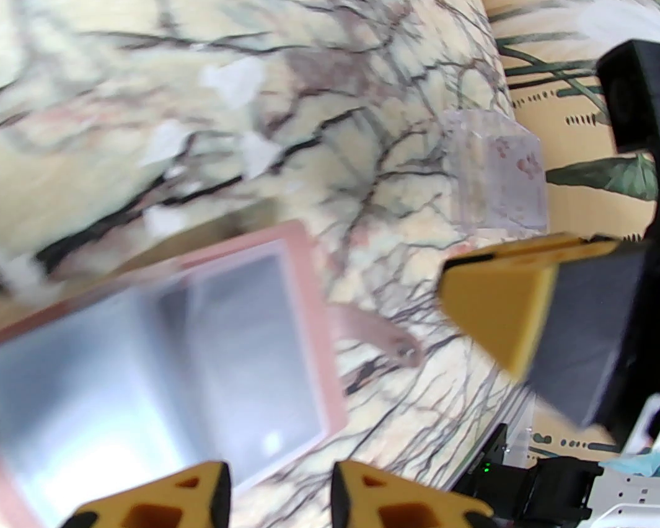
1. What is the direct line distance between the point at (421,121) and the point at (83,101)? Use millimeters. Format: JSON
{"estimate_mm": 244}
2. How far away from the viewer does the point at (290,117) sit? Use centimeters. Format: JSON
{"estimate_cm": 19.3}
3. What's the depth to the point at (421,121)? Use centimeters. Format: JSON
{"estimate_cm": 29.8}
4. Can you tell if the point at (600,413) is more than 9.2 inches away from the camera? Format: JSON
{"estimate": false}
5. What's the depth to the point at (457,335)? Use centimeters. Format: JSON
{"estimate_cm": 33.9}
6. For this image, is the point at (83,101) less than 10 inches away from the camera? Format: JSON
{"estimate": true}
